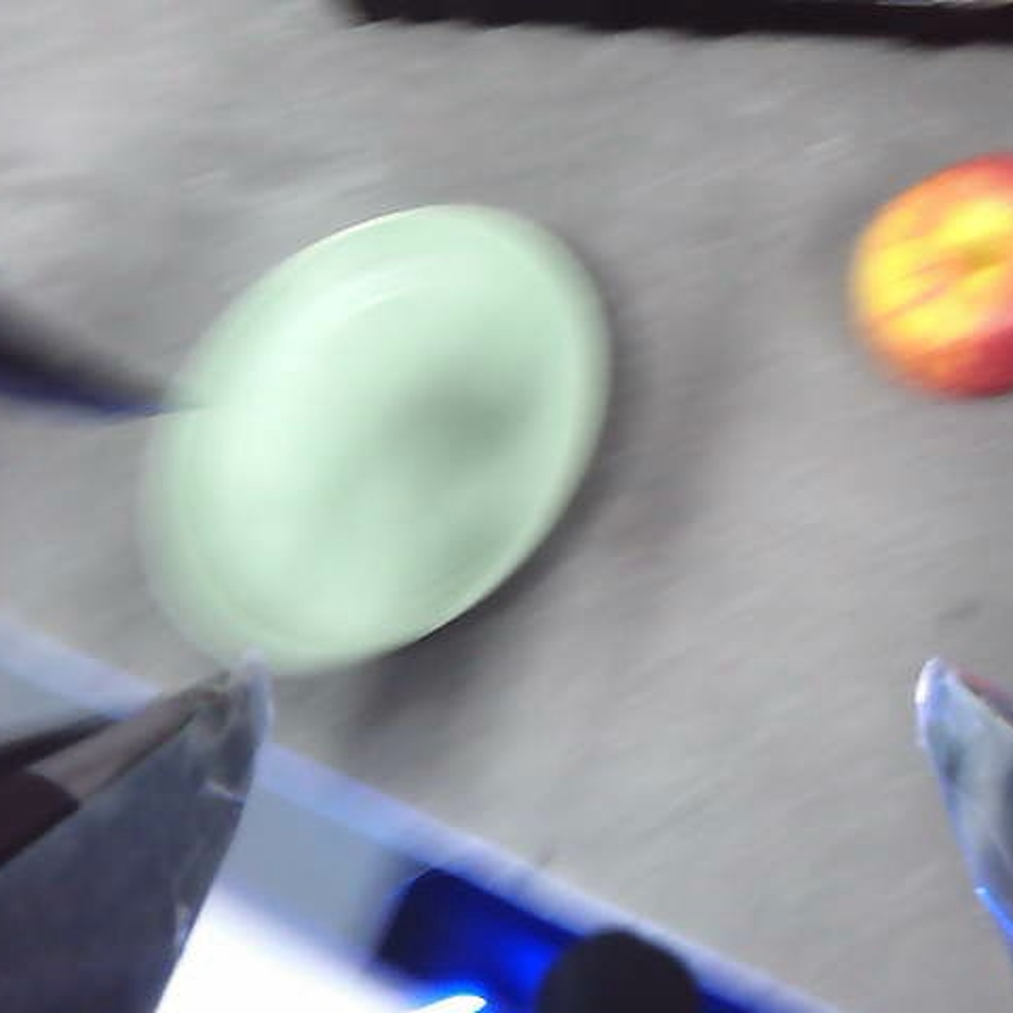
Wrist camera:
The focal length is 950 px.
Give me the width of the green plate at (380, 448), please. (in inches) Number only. 9.3
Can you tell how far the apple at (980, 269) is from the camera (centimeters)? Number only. 28.6
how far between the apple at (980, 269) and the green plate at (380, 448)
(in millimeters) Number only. 250
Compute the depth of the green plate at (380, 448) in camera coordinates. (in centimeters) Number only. 41.5
